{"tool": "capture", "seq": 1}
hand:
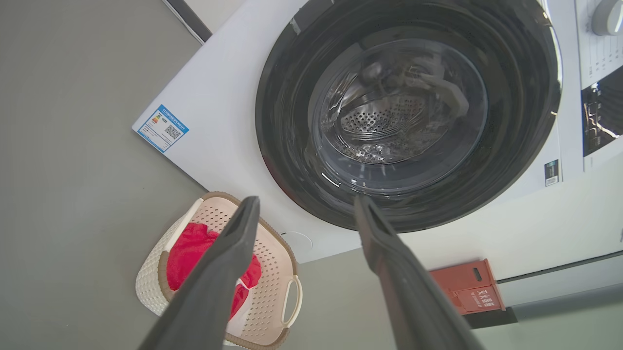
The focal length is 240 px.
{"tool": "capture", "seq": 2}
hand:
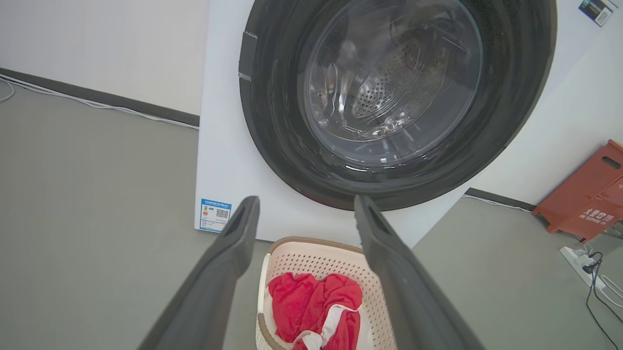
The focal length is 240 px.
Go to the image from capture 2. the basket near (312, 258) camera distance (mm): 538
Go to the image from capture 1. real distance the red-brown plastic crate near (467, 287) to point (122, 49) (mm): 1797
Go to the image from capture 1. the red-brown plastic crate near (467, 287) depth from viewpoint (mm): 1279
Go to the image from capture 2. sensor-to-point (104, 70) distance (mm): 831
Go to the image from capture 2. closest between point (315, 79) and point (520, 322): point (315, 79)
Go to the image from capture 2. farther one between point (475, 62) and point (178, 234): point (178, 234)
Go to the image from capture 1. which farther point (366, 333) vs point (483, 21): point (366, 333)
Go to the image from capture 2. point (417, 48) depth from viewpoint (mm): 387
